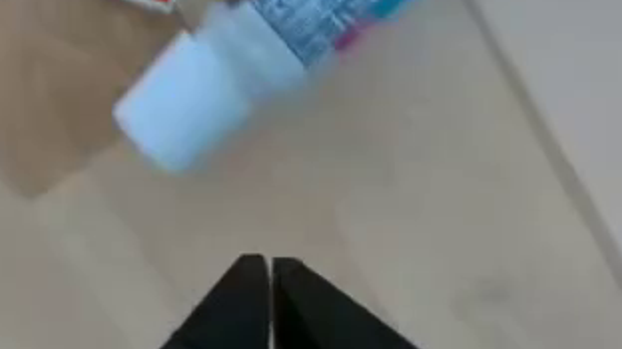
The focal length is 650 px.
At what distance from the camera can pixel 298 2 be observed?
0.325 feet

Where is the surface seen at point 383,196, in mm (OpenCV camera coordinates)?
(13, 4, 124)

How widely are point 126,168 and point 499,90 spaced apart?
0.07 m

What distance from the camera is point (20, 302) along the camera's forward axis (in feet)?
0.41

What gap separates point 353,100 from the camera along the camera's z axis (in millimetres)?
119

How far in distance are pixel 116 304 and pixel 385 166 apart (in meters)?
0.06

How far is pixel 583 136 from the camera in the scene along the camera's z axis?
0.408 ft

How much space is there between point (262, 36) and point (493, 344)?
7.7cm

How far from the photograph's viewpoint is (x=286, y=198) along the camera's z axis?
12.3 cm

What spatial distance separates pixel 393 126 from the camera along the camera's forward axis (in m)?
0.12

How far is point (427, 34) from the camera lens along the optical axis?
11.8cm

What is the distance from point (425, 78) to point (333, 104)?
0.65 inches

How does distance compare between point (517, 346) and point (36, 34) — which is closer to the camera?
point (36, 34)

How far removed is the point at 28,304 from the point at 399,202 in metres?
0.08

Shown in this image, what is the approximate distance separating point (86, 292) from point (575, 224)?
0.308 feet

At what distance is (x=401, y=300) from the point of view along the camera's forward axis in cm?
13.0

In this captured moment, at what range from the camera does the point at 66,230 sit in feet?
0.40

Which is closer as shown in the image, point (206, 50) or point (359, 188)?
point (206, 50)

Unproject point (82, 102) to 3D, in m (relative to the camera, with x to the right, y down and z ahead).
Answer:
(-0.042, -0.013, 0.115)

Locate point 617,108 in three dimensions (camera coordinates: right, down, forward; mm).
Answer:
(53, -12, 124)

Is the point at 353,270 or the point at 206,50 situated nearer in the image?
the point at 206,50
